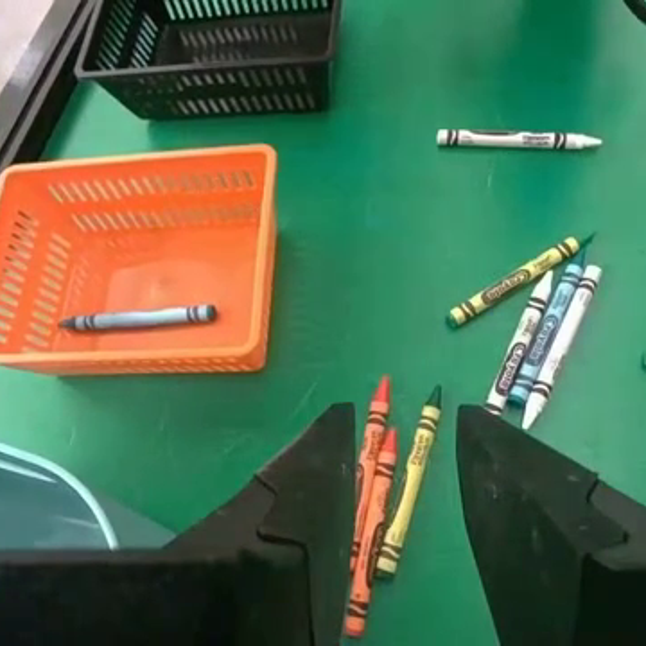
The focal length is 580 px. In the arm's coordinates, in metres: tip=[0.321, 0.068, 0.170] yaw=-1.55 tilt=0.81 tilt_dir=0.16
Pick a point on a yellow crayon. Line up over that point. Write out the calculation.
Yellow crayon: pixel (410, 488)
Spot straight below the gripper: (433, 534)
Offset right in the image ≈ -0.010 m
Offset up in the image ≈ 0.020 m
Image right, in the arm's axes = (cos(yaw), sin(yaw)) = (cos(-1.55), sin(-1.55)) = (0.021, -1.000)
Image up, in the arm's axes = (-sin(yaw), cos(yaw)) = (1.000, 0.021)
Move = offset right × image right + offset up × image up = -0.010 × (0.021, -1.000) + 0.020 × (1.000, 0.021) = (0.020, 0.010) m
Goal = tip + move = (0.321, 0.068) + (0.020, 0.010) = (0.341, 0.078) m
Length of the move = √(0.020² + 0.010²) = 0.022 m
Lined up before moving (within 0.02 m)? 0.022 ≥ 0.02, so no
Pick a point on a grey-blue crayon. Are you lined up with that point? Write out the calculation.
Grey-blue crayon: pixel (139, 318)
Spot straight below the gripper: (433, 534)
Offset right in the image ≈ -0.154 m
Offset up in the image ≈ 0.114 m
Image right, in the arm's axes = (cos(yaw), sin(yaw)) = (cos(-1.55), sin(-1.55)) = (0.021, -1.000)
Image up, in the arm's axes = (-sin(yaw), cos(yaw)) = (1.000, 0.021)
Move = offset right × image right + offset up × image up = -0.154 × (0.021, -1.000) + 0.114 × (1.000, 0.021) = (0.111, 0.156) m
Goal = tip + move = (0.321, 0.068) + (0.111, 0.156) = (0.432, 0.224) m
Length of the move = √(0.111² + 0.156²) = 0.191 m
Lined up (within 0.02 m)? 0.191 ≥ 0.02, so no
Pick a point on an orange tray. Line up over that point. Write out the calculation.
Orange tray: pixel (47, 235)
Spot straight below the gripper: (433, 534)
Offset right in the image ≈ -0.209 m
Offset up in the image ≈ 0.162 m
Image right, in the arm's axes = (cos(yaw), sin(yaw)) = (cos(-1.55), sin(-1.55)) = (0.021, -1.000)
Image up, in the arm's axes = (-sin(yaw), cos(yaw)) = (1.000, 0.021)
Move = offset right × image right + offset up × image up = -0.209 × (0.021, -1.000) + 0.162 × (1.000, 0.021) = (0.158, 0.212) m
Goal = tip + move = (0.321, 0.068) + (0.158, 0.212) = (0.479, 0.280) m
Length of the move = √(0.158² + 0.212²) = 0.264 m
Lined up before moving (within 0.02 m)? 0.264 ≥ 0.02, so no
